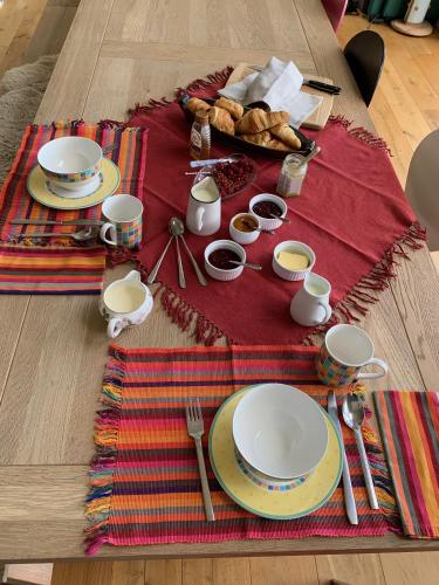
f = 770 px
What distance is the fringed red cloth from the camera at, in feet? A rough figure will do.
5 feet

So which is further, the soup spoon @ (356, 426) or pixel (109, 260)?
pixel (109, 260)

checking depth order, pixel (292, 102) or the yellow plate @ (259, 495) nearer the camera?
the yellow plate @ (259, 495)

